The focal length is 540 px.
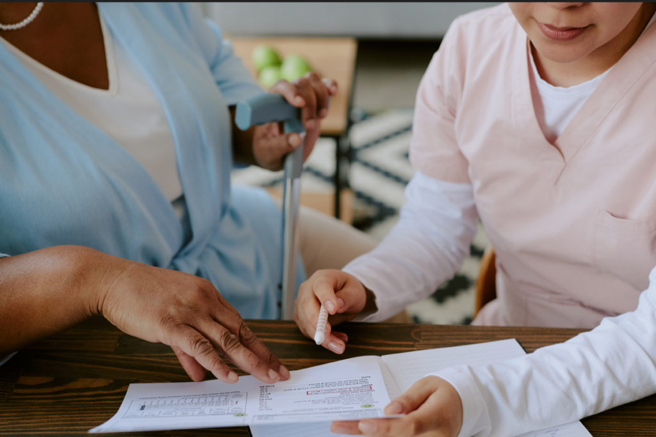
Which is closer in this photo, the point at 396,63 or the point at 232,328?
the point at 232,328

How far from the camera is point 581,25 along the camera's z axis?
0.61 m

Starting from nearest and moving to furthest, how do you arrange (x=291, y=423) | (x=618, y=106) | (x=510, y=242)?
(x=291, y=423) < (x=618, y=106) < (x=510, y=242)

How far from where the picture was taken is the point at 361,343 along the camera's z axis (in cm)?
69

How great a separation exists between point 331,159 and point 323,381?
2131 mm

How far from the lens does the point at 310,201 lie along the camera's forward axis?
7.20 feet

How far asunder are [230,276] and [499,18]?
2.12 ft

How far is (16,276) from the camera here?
64 cm

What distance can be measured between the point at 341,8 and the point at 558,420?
287 centimetres

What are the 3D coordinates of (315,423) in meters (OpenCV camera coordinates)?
(-0.01, 0.22, 0.58)

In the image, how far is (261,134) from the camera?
3.61ft

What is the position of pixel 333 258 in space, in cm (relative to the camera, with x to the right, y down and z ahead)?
(1, 9, 119)

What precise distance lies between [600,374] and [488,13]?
0.55 metres

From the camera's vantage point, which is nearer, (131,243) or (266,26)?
(131,243)

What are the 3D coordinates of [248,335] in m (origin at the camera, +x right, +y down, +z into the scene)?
(-0.09, 0.14, 0.63)

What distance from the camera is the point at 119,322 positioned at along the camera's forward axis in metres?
0.63

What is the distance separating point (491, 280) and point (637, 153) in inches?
18.1

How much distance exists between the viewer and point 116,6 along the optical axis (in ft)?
3.21

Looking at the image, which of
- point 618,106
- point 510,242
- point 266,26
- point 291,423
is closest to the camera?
point 291,423

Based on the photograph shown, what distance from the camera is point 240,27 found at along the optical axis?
318 centimetres

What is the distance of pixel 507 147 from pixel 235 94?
62cm

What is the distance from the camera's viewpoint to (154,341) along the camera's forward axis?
2.13 feet

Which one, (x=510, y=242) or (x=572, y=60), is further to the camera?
(x=510, y=242)
